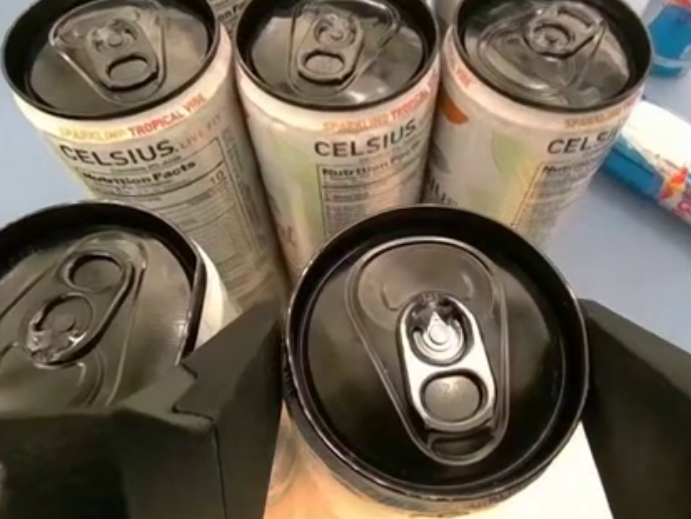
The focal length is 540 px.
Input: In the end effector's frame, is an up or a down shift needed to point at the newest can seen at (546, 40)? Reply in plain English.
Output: Go up.
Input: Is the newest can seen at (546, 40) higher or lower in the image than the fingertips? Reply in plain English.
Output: The newest can seen at (546, 40) is higher in the image.
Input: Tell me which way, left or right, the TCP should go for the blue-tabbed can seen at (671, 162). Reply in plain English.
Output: It's right for the blue-tabbed can seen at (671, 162).
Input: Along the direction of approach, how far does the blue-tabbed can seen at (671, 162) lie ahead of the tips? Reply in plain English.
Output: 0.222m along the approach axis.
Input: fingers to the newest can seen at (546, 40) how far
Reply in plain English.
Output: I'd put it at 0.085m.
